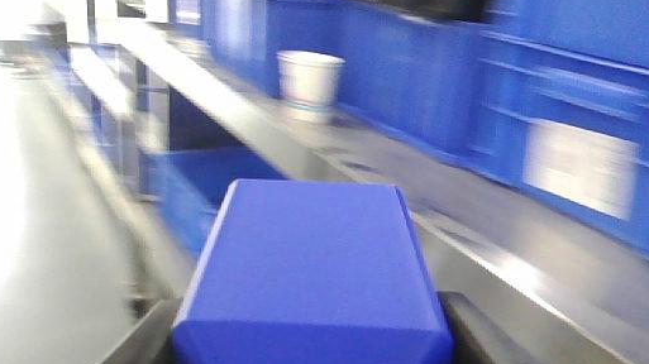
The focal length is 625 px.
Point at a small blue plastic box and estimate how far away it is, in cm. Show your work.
Location: (310, 284)
Edges: (173, 344), (452, 344)
Span in pixels = 452 - 173 = 279 px
Actual span ~ 4.4 cm
Distance = focal length * actual span / span in pixels = 625 * 4.4 / 279 = 9.9 cm
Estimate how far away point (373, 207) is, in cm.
13.6
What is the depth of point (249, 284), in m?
0.106
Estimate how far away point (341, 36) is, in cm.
104.6
